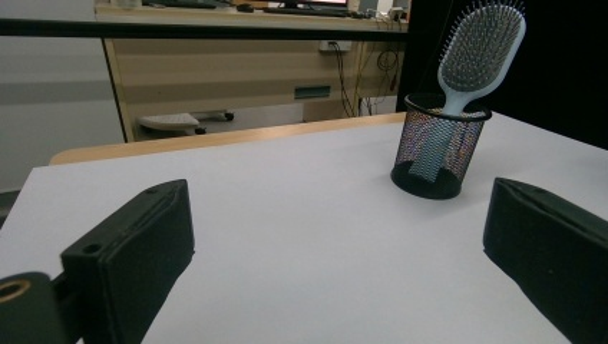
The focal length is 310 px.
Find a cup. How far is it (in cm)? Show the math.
Position in the image: (439, 136)
Edge pixels: (401, 138), (472, 156)
Apparent span = sqrt((472 - 401)^2 + (156 - 138)^2) = 73 px
True span: about 7.6 cm
Distance = focal length * true span / apparent span = 310 * 7.6 / 73 = 32.3 cm
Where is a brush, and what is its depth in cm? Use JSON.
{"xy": [488, 32], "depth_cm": 33.5}
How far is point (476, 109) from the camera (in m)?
0.342
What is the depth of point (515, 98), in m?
1.050
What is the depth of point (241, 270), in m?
0.240
